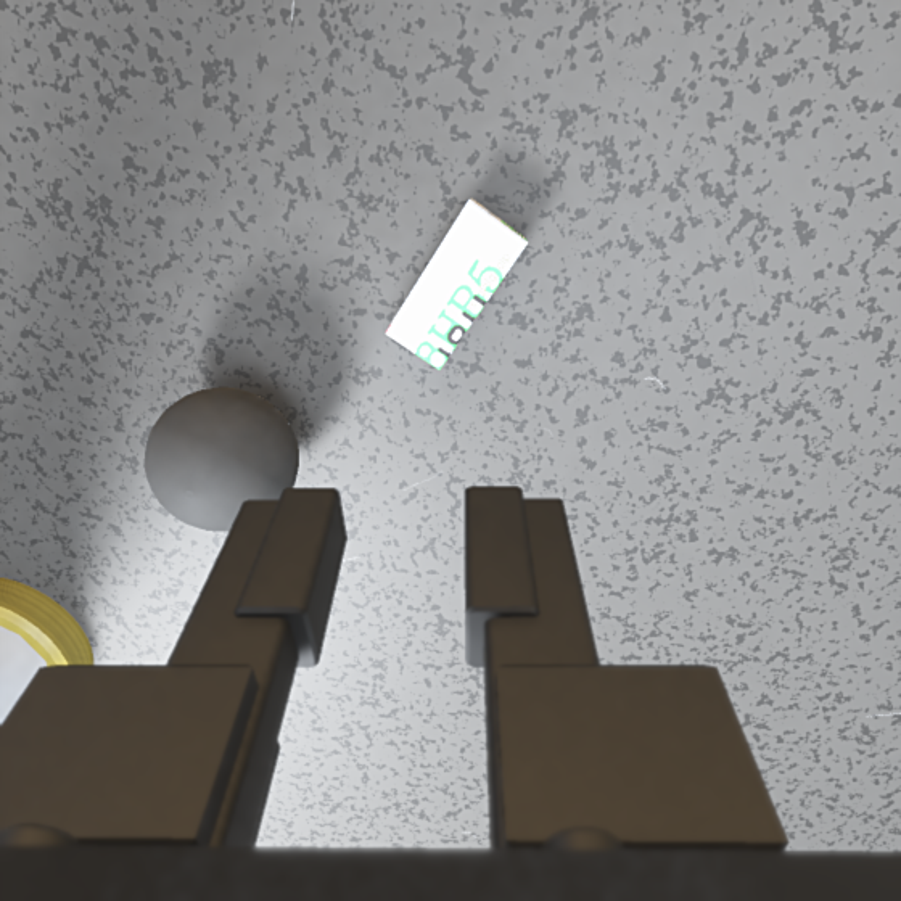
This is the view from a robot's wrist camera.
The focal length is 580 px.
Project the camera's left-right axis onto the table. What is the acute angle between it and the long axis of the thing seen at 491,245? 56°
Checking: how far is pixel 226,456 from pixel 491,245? 11.7 centimeters
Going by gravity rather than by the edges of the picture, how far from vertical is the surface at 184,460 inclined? 66°
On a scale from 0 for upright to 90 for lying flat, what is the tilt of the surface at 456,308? 90°
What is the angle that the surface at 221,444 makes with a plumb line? 47°
